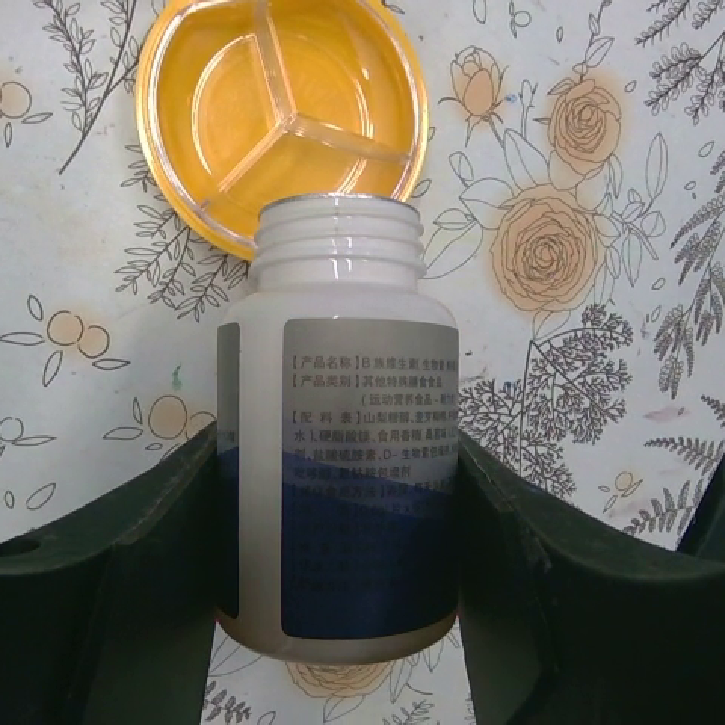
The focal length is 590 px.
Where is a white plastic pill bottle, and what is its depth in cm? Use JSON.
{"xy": [337, 358], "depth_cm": 10.2}
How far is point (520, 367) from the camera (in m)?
0.196
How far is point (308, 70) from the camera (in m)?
0.159
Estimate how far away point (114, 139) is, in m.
0.153
